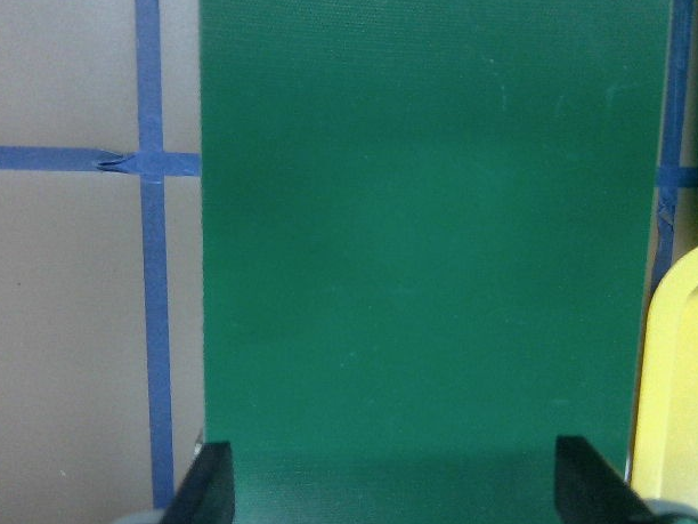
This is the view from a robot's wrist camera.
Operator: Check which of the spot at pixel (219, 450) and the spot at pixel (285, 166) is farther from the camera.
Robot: spot at pixel (285, 166)
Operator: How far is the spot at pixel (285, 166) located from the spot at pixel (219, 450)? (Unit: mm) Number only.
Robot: 86
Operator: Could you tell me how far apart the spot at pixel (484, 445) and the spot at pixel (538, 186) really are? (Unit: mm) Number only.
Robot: 91
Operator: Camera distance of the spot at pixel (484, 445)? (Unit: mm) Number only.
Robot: 186
